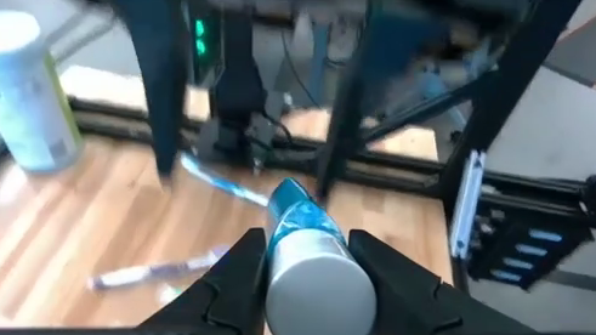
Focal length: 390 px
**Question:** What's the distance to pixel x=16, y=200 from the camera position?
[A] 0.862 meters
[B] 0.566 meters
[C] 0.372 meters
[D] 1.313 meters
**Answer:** [B] 0.566 meters

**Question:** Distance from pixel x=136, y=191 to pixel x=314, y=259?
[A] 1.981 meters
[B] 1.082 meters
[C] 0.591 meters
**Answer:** [C] 0.591 meters

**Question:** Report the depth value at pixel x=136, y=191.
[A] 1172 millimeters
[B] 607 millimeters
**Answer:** [B] 607 millimeters

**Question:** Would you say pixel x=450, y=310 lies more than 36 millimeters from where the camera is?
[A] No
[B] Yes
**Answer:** [B] Yes

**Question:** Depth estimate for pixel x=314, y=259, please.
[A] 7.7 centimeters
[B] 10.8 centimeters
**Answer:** [A] 7.7 centimeters

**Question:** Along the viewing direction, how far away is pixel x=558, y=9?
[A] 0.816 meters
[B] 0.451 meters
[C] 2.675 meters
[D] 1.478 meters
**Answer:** [B] 0.451 meters

